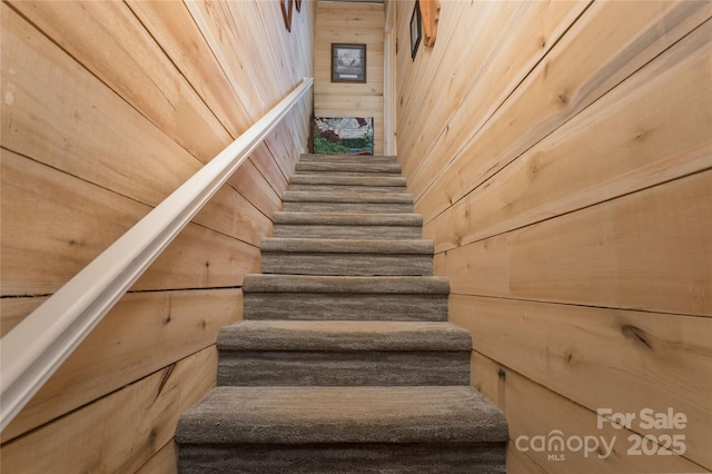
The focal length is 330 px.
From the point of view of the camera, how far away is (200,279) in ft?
3.38

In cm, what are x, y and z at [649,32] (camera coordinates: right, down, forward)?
(47, -33, 53)

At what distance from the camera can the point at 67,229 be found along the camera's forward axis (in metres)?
0.52

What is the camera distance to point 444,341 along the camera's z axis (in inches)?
46.3

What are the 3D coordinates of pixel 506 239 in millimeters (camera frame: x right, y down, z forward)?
(453, 8, 983)

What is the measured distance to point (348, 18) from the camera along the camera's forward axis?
4957 millimetres

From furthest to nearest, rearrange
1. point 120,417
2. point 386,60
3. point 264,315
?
point 386,60
point 264,315
point 120,417

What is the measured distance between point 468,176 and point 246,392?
3.68 ft

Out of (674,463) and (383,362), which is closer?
(674,463)

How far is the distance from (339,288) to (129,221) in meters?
0.91

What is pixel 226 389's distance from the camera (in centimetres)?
109

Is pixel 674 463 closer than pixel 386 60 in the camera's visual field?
Yes

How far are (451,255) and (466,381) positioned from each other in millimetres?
531

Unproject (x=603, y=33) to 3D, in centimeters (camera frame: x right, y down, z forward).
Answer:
(47, -39, 63)

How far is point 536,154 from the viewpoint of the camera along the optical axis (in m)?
0.84

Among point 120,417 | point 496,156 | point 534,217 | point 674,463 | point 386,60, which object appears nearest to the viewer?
point 674,463

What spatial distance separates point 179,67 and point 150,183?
1.12 ft

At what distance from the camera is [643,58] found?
0.54 meters

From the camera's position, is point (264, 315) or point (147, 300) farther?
point (264, 315)

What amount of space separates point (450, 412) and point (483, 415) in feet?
0.30

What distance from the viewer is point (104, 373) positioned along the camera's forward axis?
61cm

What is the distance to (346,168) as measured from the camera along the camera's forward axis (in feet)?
10.0

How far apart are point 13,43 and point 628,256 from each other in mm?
967
